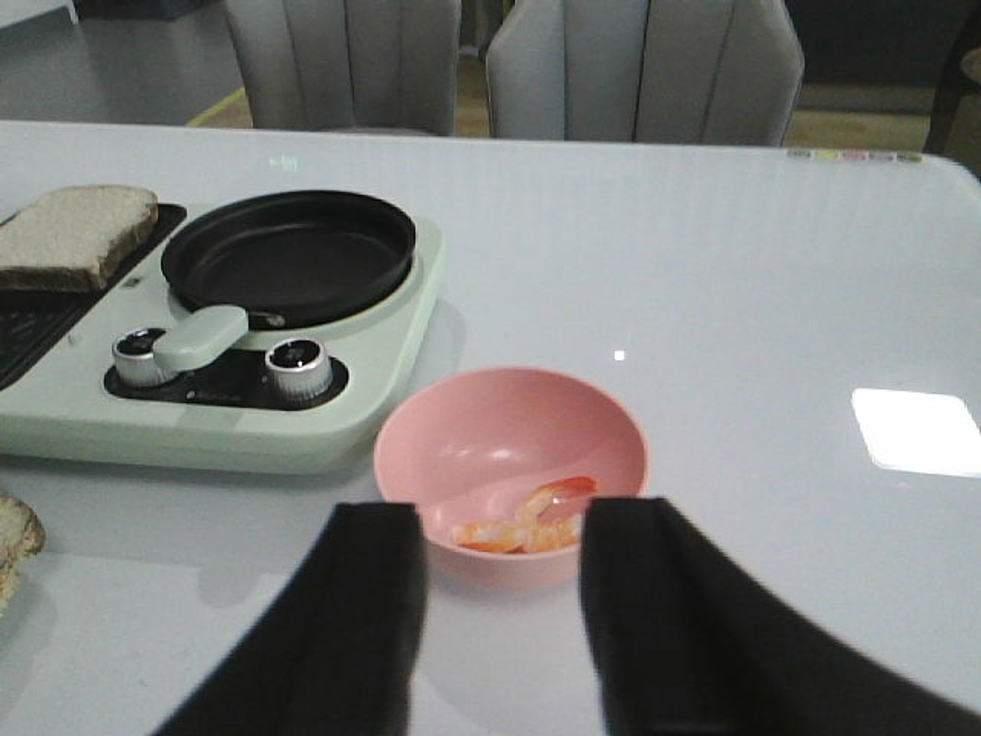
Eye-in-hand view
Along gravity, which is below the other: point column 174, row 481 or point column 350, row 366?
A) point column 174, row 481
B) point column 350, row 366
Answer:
A) point column 174, row 481
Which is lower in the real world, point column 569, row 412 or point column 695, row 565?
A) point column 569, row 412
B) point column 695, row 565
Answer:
A) point column 569, row 412
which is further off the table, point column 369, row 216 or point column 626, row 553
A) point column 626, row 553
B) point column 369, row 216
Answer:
A) point column 626, row 553
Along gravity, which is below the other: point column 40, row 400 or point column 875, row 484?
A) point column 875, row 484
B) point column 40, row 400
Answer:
A) point column 875, row 484
